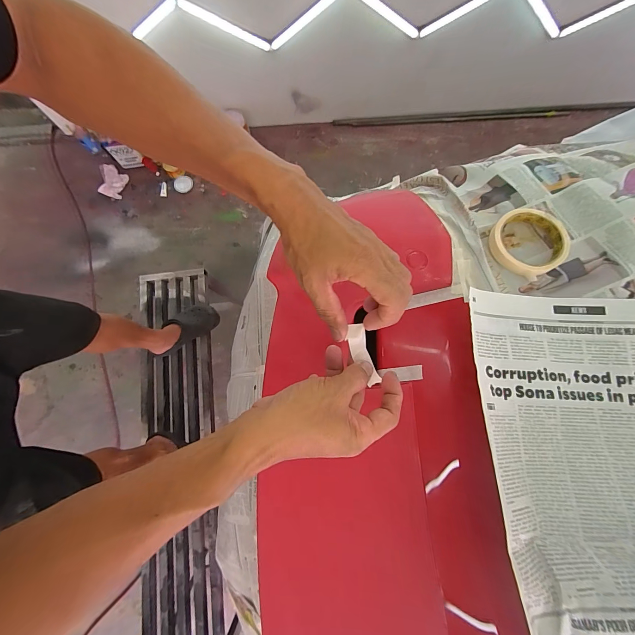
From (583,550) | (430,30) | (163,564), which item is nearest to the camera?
(583,550)

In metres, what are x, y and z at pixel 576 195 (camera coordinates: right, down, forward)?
(0.383, -0.181, 0.438)

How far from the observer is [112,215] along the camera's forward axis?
206.3cm

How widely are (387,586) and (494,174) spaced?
65.5cm

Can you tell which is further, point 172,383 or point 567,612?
point 172,383

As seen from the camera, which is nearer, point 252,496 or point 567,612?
point 567,612

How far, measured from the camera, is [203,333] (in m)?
1.127

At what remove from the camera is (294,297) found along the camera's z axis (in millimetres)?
408

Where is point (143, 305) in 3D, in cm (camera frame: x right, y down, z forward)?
(-69.1, -4.7, 117.0)

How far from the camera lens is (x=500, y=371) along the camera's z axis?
13.70 inches

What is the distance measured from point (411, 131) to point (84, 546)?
2.671 meters

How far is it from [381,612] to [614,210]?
65.7cm

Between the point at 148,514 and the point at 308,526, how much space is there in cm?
40.8

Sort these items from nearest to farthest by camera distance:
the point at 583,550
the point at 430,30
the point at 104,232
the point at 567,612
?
the point at 567,612 < the point at 583,550 < the point at 430,30 < the point at 104,232

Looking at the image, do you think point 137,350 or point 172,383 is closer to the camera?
point 172,383

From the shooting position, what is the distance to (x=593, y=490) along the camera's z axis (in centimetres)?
32.6

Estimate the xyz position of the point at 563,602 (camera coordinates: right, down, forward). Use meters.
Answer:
(0.228, 0.265, 0.274)

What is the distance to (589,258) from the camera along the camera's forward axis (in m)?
0.408

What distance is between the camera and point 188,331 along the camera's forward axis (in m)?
1.101

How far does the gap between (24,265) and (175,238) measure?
3.364ft

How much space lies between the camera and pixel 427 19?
5.224ft

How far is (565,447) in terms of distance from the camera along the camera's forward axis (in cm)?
33.9

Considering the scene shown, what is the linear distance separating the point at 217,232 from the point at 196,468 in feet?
6.608
